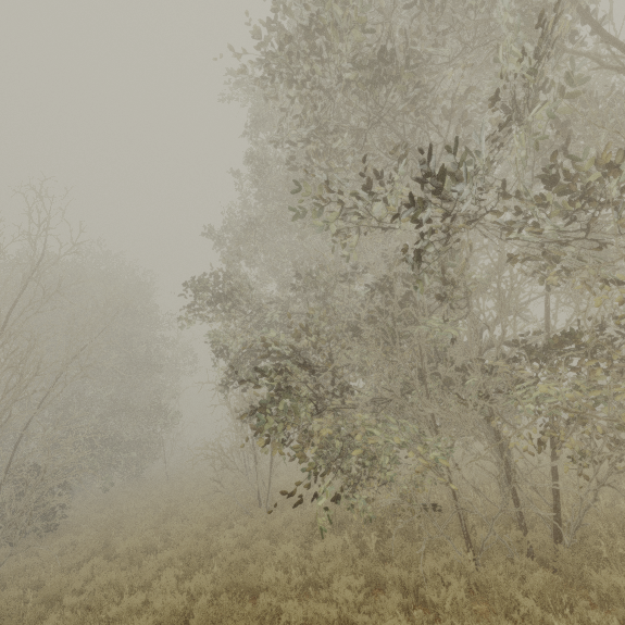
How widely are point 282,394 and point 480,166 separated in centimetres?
506

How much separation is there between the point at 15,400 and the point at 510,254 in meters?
12.5

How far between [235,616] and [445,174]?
22.0 feet

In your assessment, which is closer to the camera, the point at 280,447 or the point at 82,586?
the point at 280,447

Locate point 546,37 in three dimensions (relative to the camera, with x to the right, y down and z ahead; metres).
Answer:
(2.70, -3.16, 4.05)

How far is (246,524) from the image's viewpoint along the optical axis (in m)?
10.0

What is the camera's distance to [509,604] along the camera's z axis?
4847mm

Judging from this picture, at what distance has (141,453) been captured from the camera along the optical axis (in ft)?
69.5

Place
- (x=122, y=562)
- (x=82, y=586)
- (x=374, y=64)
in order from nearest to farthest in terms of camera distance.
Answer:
1. (x=374, y=64)
2. (x=82, y=586)
3. (x=122, y=562)

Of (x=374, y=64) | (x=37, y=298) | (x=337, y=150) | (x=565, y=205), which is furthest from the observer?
(x=37, y=298)

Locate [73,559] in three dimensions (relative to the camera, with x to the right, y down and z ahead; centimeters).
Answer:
(-739, 766, 1074)

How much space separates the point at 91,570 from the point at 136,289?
19.8m

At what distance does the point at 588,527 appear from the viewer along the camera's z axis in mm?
6111

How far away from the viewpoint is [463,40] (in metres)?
5.95

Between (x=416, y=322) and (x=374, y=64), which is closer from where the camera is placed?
(x=374, y=64)

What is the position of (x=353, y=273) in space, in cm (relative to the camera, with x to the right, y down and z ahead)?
(100, -92, 836)

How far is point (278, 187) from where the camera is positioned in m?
13.6

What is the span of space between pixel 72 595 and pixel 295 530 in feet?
17.5

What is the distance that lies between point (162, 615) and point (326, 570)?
9.72 ft

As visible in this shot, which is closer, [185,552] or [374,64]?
[374,64]

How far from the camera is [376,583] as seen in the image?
634 centimetres

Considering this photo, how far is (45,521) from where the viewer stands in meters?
14.9

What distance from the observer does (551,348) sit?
19.1ft
